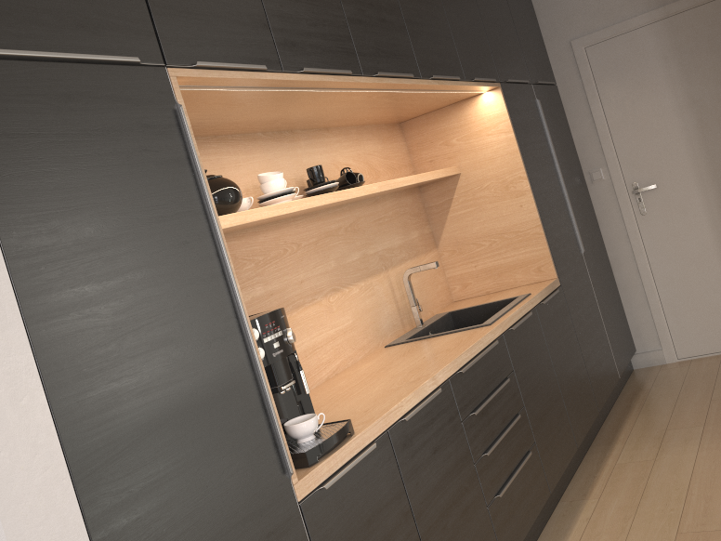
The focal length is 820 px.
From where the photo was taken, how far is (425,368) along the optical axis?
9.66 ft

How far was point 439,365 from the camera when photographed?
2.91 meters

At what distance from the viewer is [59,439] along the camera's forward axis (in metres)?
1.46

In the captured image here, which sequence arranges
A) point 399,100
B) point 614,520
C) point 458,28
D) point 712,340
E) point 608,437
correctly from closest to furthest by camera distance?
point 614,520
point 399,100
point 458,28
point 608,437
point 712,340

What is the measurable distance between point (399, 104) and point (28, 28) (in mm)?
2303

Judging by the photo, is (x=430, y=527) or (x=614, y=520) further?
(x=614, y=520)

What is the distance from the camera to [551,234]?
4.36 m

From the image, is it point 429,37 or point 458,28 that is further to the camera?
point 458,28

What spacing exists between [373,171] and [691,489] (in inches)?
78.5

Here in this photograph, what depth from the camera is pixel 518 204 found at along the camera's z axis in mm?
4283

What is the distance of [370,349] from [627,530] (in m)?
1.25

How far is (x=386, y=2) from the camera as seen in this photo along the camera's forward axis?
3.18 meters

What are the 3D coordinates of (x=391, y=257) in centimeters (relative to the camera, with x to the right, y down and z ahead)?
(15, -7, 404)

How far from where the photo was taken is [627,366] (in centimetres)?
527

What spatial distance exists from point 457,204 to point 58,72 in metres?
3.02

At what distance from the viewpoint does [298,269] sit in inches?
130

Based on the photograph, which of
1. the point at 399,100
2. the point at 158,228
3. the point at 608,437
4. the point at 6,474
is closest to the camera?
the point at 6,474

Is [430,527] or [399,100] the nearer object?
[430,527]

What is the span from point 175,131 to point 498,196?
268 cm

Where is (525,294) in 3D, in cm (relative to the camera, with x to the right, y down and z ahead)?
(79, 11, 398)

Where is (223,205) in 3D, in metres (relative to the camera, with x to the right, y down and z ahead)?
(-0.44, -0.21, 2.62)

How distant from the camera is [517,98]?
14.6ft

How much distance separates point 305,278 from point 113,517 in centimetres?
188
